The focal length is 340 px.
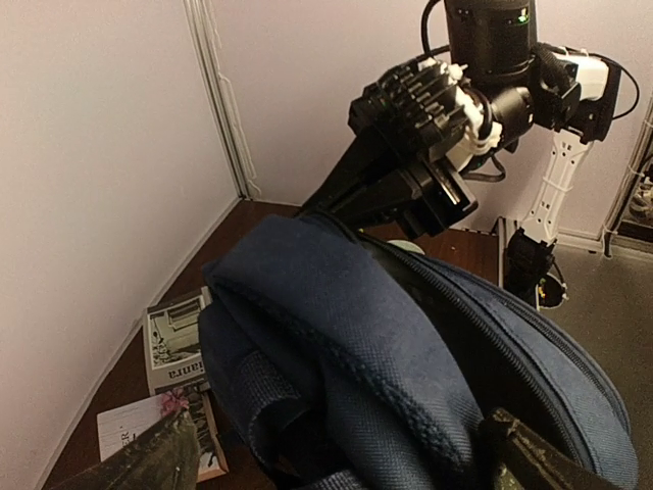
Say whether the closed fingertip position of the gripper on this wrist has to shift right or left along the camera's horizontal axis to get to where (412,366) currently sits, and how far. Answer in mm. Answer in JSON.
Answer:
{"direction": "right", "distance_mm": 21}

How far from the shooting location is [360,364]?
0.092 metres

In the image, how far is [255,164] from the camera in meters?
0.954

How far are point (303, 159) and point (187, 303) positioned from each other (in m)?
0.473

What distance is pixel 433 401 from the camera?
8.7cm

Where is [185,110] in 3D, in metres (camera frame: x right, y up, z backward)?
(-0.365, 0.352, -0.732)

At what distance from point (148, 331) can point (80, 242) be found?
0.222 metres

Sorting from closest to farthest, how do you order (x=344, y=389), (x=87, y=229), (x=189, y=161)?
1. (x=344, y=389)
2. (x=87, y=229)
3. (x=189, y=161)

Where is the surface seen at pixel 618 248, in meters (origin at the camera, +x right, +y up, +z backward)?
(0.717, 0.018, -0.666)

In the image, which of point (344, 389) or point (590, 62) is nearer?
point (344, 389)

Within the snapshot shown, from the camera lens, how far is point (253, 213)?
0.910m

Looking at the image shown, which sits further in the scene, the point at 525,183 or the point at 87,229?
the point at 525,183

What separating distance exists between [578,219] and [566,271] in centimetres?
15.7

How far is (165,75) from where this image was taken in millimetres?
645

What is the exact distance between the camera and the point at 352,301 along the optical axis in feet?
0.360

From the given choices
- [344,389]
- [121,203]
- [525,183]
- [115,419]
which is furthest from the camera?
[525,183]

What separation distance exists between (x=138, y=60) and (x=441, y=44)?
2.051 feet

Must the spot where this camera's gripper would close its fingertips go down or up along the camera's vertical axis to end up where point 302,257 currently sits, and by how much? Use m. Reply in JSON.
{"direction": "up", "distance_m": 0.052}

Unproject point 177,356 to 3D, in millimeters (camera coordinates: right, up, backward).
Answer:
(-291, -186, -570)

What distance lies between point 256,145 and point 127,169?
0.384 metres

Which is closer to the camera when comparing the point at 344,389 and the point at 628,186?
the point at 344,389

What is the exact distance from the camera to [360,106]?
7.49 inches

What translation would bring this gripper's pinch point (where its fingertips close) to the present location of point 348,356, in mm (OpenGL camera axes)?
(3, 24, -2)

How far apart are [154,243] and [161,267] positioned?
65 mm

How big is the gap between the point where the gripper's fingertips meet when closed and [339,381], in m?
0.016

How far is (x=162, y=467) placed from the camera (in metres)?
0.068

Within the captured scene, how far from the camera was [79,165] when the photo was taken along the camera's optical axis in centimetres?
50.2
